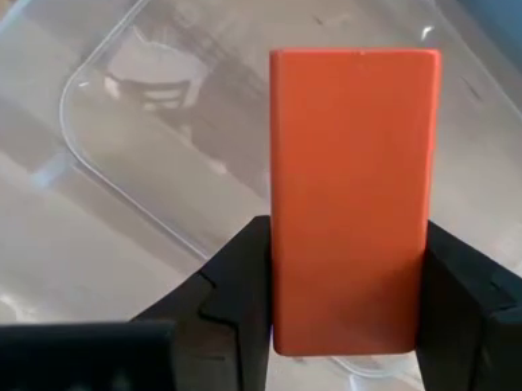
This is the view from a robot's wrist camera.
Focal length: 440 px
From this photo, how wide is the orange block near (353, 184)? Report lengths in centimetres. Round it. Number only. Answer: 3
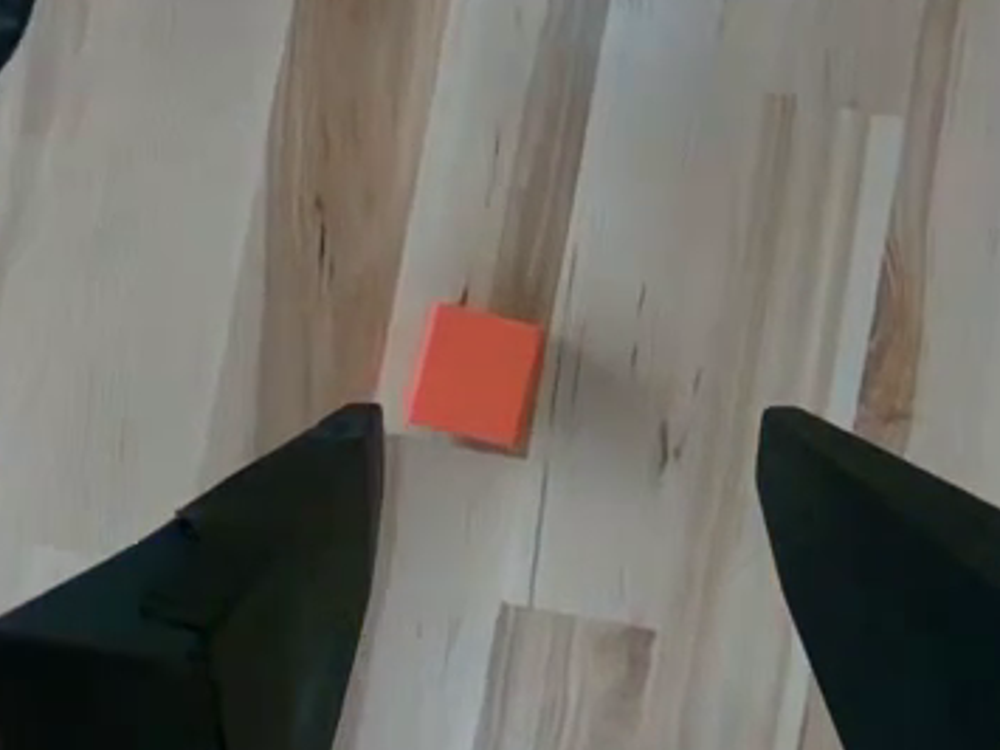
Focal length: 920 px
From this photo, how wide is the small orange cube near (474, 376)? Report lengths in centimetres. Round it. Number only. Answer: 3
